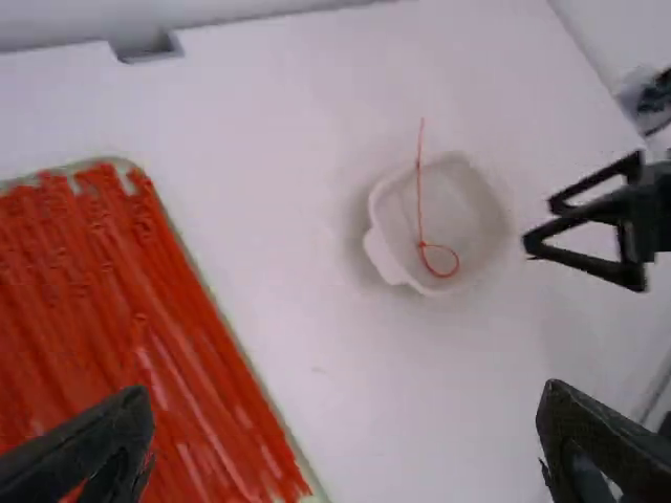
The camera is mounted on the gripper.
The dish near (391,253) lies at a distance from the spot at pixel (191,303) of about 190 millimetres.
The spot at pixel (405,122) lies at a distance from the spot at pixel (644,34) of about 565 millimetres.
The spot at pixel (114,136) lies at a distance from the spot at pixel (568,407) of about 405 millimetres.
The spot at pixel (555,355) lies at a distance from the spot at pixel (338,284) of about 304 millimetres.
